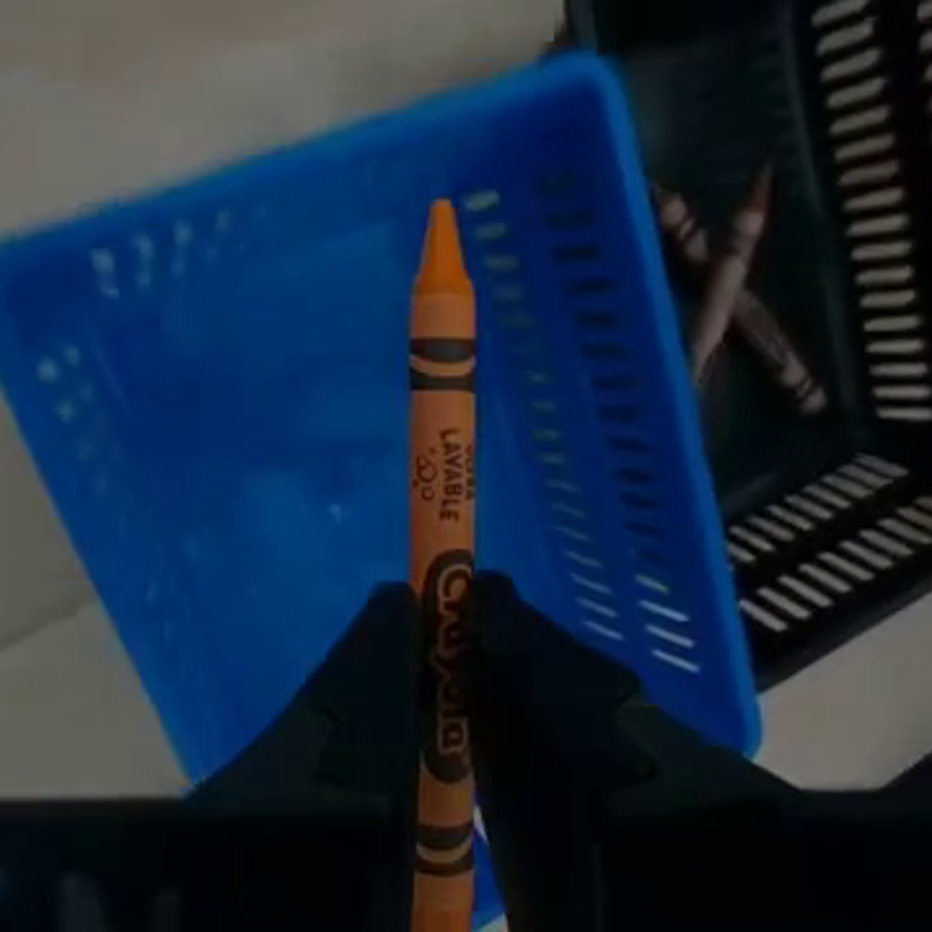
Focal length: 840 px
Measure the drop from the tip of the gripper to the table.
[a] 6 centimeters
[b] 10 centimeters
b
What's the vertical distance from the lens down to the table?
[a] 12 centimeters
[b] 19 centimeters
b
